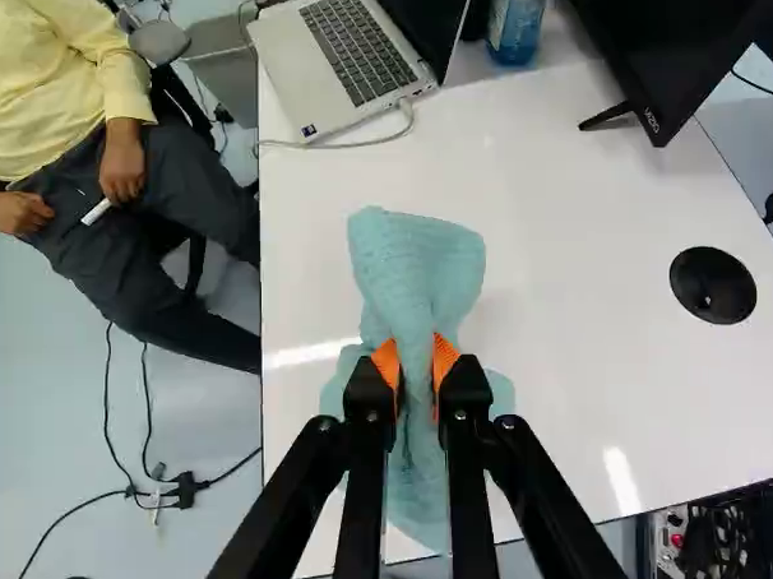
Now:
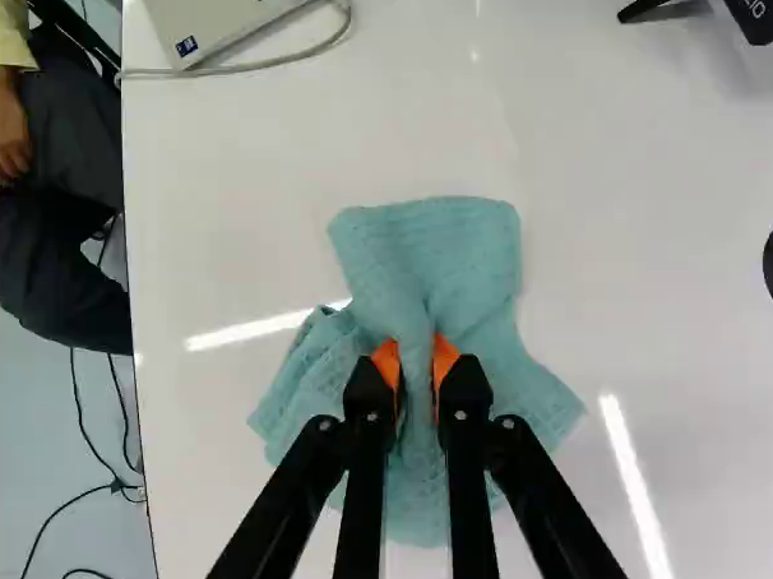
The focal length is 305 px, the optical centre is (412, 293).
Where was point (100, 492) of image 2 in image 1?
[113, 497]
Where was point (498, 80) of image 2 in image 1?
[502, 163]
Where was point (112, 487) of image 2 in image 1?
[127, 493]
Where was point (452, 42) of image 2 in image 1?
[475, 139]
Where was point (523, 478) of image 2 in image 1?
on the gripper
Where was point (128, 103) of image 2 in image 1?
[263, 163]
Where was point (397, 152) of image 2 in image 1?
[439, 201]
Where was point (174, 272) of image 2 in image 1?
[293, 265]
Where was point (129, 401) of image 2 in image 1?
[156, 407]
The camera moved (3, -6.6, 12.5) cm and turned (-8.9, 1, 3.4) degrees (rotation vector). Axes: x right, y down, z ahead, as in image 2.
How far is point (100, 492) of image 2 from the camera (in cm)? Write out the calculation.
In image 1: (113, 497)
Lens distortion: too large to triangulate
Depth by eye ≈ 100.4 cm
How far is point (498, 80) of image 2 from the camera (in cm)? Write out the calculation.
In image 1: (502, 163)
Lens distortion: small
Without the rotation = (502, 163) rotated by (8.9, -1, -3.4) degrees = (494, 98)
Disparity in y = 98 − 80 = 18 px
Pixels from centre = 98 − 293 = -195 px
Depth = (focal length × move down − pixels from centre × move ahead) / disparity = (305 × (-6.6) − (-195) × 12.5) / 18 = (-2013 − (-2437.5)) / 18 = 424.5 / 18 = 23.6 cm
